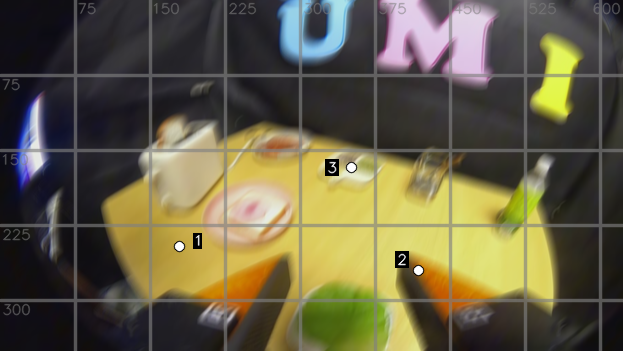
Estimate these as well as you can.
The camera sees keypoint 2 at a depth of 4.4 inches.
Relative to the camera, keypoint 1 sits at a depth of 15.5 inches.
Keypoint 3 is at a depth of 23.8 inches.
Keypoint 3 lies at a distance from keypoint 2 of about 19.8 inches.
